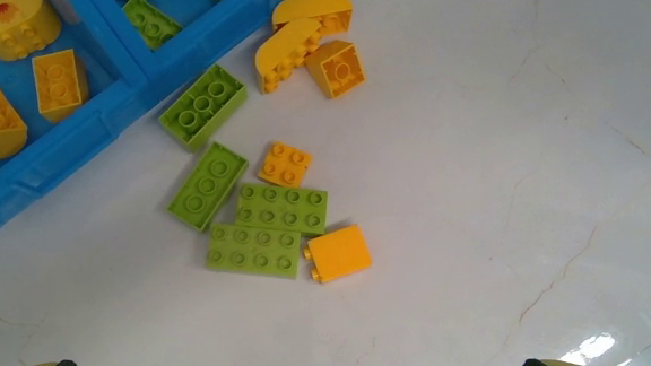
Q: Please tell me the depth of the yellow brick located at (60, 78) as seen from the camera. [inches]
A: 13.2 in.
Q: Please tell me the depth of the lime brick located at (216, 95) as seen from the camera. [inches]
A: 13.7 in.
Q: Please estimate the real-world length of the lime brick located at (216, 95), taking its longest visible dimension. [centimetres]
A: 6.4 cm.
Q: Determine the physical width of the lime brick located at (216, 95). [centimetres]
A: 3.7 cm.
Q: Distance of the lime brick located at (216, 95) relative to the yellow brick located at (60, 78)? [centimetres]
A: 11.8 cm.
